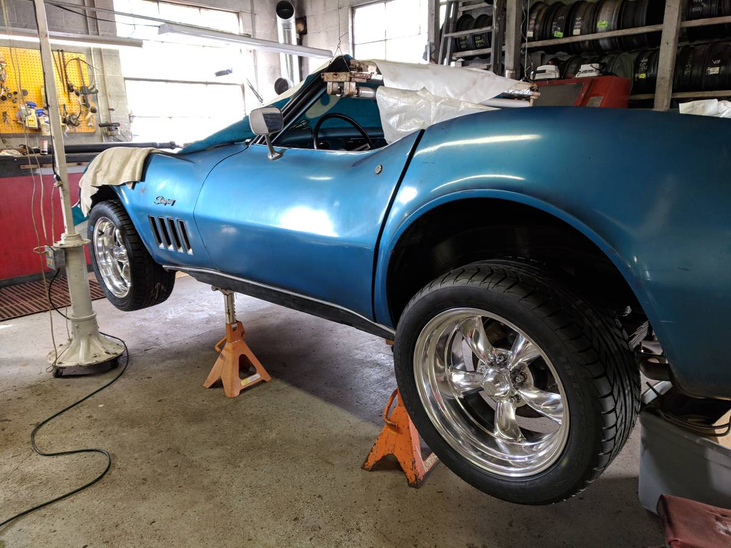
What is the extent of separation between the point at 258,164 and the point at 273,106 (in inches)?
10.3

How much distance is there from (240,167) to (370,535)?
154cm

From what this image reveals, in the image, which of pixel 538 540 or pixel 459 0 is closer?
pixel 538 540

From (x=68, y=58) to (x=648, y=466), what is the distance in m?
9.00

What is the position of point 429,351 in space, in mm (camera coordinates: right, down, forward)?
(195, 238, 1607)

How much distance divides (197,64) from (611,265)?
1022 centimetres

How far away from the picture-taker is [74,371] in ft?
9.97

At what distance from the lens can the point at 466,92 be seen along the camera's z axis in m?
2.05

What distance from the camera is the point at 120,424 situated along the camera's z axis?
245cm

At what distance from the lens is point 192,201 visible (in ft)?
8.00

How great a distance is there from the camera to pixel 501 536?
1720 millimetres

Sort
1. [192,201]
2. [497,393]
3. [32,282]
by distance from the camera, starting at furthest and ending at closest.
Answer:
1. [32,282]
2. [192,201]
3. [497,393]

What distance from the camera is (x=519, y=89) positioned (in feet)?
7.35

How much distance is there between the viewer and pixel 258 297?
231 cm

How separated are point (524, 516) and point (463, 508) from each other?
0.21m

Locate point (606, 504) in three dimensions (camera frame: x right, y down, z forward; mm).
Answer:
(858, 821, 1866)

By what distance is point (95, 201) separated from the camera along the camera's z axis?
3.27m

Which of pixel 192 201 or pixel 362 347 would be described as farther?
pixel 362 347

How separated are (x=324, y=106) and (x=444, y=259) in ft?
3.49

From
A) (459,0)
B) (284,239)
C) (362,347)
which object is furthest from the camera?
(459,0)

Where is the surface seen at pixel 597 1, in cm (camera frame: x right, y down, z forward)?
(257, -301, 580)

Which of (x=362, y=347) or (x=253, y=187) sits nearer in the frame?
(x=253, y=187)

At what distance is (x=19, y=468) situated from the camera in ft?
7.01
